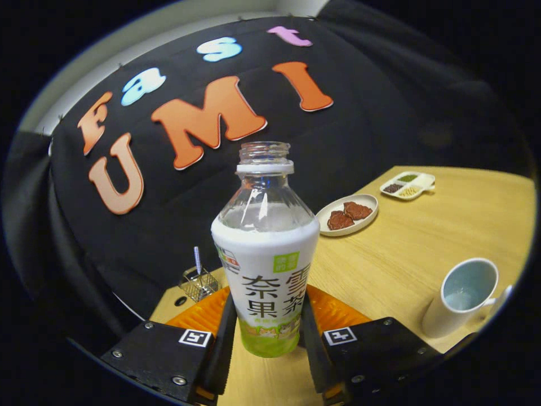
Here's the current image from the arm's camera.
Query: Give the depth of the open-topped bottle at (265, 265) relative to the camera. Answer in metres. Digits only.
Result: 0.081
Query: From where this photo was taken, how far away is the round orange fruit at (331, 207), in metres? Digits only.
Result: not in frame
